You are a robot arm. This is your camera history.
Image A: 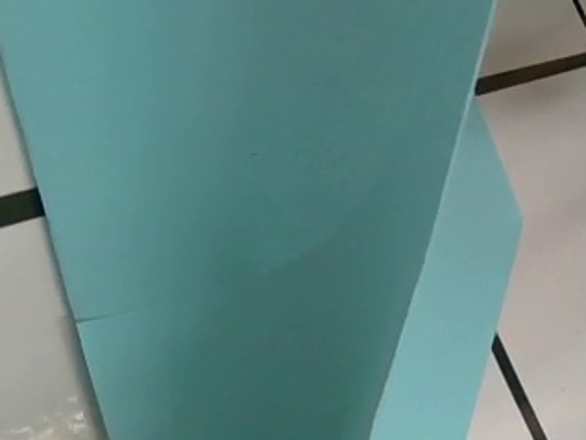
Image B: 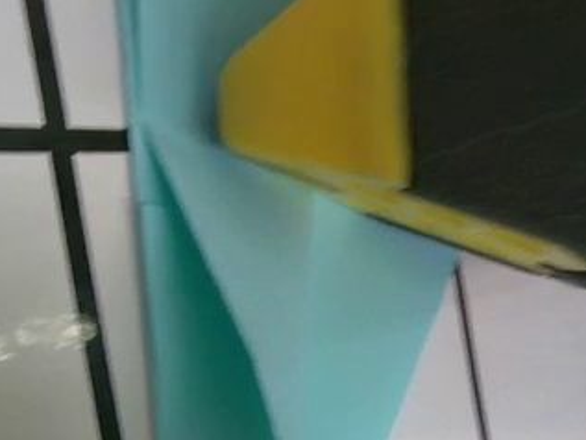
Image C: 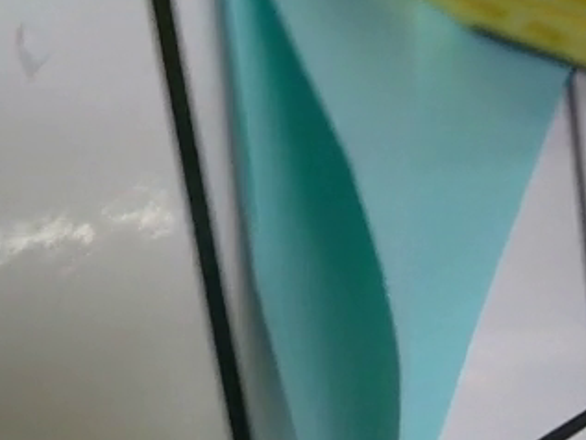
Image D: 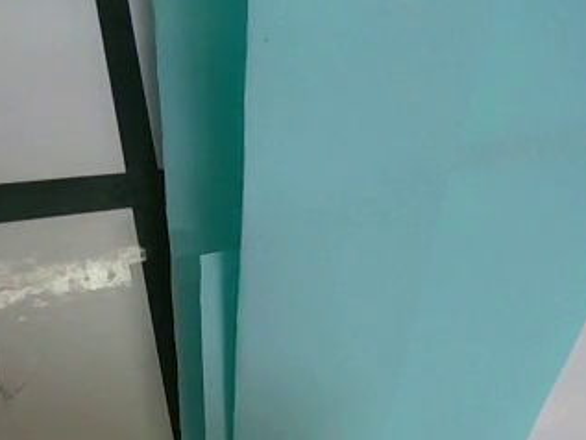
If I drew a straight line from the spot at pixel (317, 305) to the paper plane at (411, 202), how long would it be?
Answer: 23 mm.
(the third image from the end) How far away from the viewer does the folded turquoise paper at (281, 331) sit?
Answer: 137 mm.
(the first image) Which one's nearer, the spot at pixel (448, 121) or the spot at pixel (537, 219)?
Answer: The spot at pixel (448, 121).
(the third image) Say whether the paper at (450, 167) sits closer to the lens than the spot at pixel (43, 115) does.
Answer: No.
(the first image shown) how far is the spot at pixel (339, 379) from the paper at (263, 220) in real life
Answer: 27 mm.
